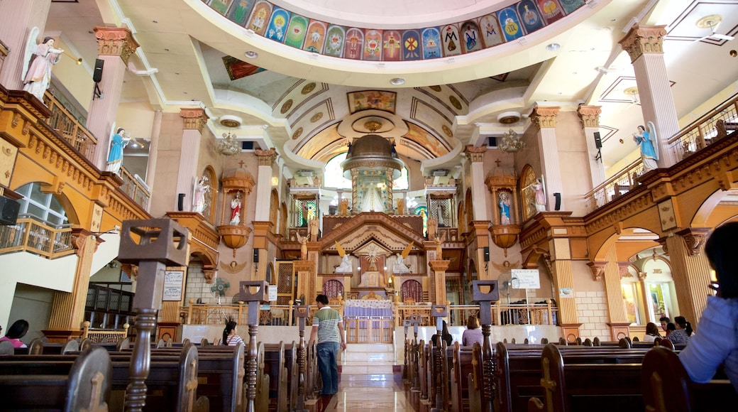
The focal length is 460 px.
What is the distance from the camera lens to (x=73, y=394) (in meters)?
1.88

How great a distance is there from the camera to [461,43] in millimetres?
14547

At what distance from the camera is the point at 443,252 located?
815 inches

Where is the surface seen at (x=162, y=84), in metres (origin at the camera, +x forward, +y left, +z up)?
(14.18, 6.41, 3.75)

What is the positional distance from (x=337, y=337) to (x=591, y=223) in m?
9.68

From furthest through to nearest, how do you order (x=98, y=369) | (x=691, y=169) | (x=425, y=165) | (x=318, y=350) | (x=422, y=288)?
(x=425, y=165)
(x=422, y=288)
(x=691, y=169)
(x=318, y=350)
(x=98, y=369)

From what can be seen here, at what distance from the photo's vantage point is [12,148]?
6973 millimetres

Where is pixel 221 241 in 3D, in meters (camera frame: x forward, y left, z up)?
(16.95, 5.48, -1.33)

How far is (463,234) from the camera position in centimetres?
1970

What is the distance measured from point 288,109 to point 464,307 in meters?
10.7

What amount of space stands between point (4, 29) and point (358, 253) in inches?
550

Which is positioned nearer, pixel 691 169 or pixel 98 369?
pixel 98 369

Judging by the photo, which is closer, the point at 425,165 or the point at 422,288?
the point at 422,288

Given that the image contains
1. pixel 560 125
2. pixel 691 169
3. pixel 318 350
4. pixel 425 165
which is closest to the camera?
pixel 318 350

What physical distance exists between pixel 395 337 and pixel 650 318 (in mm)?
13460

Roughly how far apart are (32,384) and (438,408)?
16.2 feet

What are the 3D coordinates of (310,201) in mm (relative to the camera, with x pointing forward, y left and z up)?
(23828, 3048, 240)

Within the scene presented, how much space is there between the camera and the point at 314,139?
23859mm

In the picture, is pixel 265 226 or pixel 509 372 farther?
pixel 265 226

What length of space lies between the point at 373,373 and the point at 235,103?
10656 mm

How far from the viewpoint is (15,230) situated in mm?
8164

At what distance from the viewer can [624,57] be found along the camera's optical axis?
13.0 meters

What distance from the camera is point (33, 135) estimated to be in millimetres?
7609
